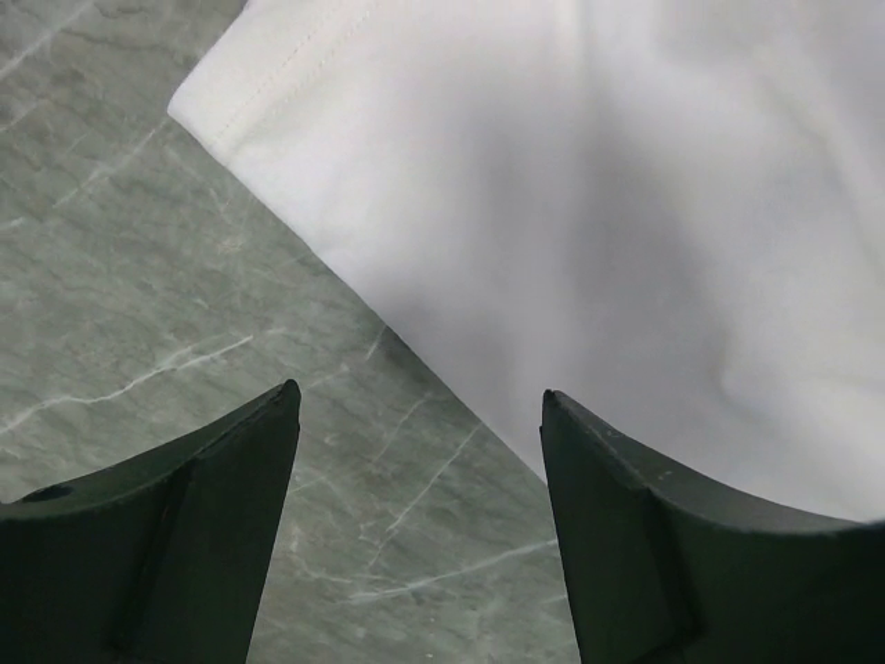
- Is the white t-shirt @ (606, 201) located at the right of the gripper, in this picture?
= yep
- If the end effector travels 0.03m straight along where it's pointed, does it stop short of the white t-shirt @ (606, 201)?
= yep
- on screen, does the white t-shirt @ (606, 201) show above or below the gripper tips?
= above
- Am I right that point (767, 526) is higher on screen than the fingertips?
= nope
